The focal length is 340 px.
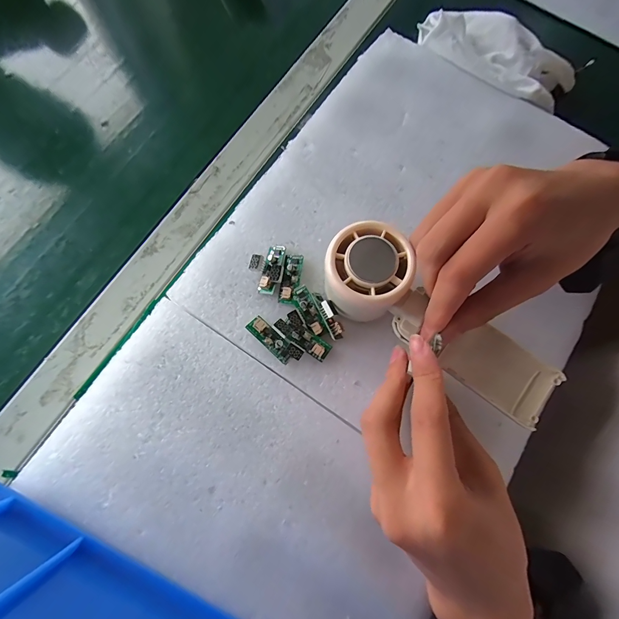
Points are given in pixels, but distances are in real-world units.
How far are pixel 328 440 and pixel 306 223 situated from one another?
0.536 feet

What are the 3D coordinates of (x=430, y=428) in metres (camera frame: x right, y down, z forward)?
(0.061, 0.060, 0.170)

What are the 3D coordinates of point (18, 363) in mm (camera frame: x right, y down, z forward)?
(-236, 44, 275)

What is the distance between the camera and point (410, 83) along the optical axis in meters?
0.32

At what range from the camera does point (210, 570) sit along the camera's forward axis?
214 mm

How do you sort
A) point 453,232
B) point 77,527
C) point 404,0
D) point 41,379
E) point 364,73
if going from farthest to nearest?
point 404,0
point 364,73
point 41,379
point 77,527
point 453,232

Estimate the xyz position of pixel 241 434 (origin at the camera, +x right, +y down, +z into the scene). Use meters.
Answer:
(-0.046, 0.086, 0.232)

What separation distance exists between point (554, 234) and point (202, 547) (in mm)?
275

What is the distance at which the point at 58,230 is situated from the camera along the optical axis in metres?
0.30

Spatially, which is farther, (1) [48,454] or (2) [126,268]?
(2) [126,268]

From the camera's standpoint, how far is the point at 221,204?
0.31 metres

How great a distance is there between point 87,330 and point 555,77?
0.49 meters

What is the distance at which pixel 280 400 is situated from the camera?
0.24m

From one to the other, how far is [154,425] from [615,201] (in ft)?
1.03

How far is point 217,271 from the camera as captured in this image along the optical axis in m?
0.26

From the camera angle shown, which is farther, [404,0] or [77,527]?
[404,0]

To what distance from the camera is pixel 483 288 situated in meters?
0.20

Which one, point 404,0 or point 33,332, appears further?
point 404,0

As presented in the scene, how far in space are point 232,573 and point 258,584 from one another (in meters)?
0.02

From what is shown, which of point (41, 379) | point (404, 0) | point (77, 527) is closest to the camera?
point (77, 527)

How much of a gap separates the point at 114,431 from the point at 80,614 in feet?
0.31

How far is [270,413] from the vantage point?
0.24 m

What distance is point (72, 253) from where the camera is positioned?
0.975ft
